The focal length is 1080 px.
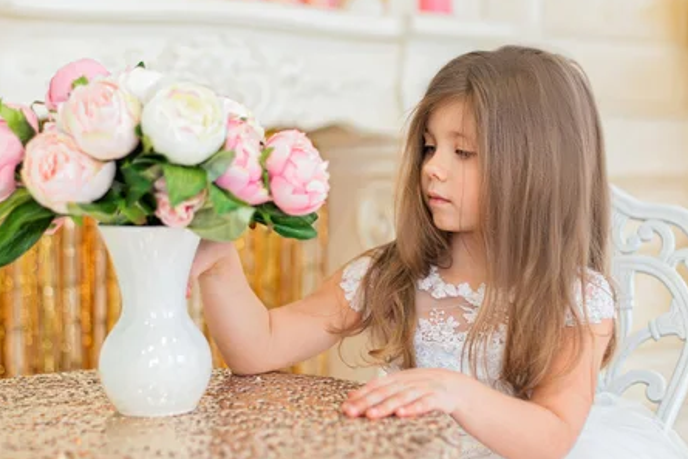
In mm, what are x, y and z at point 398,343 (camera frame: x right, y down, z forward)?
(82, 174, 1648)

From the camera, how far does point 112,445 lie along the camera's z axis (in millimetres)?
1076

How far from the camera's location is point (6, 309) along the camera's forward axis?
2.24 metres

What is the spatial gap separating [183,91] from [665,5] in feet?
7.18

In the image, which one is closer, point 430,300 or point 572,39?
point 430,300

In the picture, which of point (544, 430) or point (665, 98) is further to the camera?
point (665, 98)

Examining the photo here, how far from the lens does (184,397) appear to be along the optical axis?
46.8 inches

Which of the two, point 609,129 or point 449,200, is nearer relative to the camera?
point 449,200

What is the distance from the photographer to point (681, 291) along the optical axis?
5.87 feet

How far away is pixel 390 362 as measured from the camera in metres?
1.68

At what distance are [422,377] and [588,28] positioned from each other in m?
1.80

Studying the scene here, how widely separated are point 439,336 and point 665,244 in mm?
491

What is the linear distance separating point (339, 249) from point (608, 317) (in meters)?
1.21

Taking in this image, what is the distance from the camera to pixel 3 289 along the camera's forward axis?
223cm

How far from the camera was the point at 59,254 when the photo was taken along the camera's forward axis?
2306mm

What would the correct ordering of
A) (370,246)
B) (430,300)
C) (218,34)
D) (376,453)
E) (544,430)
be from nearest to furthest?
(376,453)
(544,430)
(430,300)
(218,34)
(370,246)

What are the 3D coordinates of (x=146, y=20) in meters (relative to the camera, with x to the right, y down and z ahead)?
(-0.37, -0.39, 2.01)

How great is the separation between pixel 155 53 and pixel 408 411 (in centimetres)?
109

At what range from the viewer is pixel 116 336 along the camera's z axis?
3.91 ft

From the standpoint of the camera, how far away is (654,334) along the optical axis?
1821 millimetres

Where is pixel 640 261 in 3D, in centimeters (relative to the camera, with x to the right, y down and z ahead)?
(52, 6, 189)

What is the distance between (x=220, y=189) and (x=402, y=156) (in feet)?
2.12

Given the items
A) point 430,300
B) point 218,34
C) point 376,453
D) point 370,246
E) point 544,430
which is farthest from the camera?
point 370,246
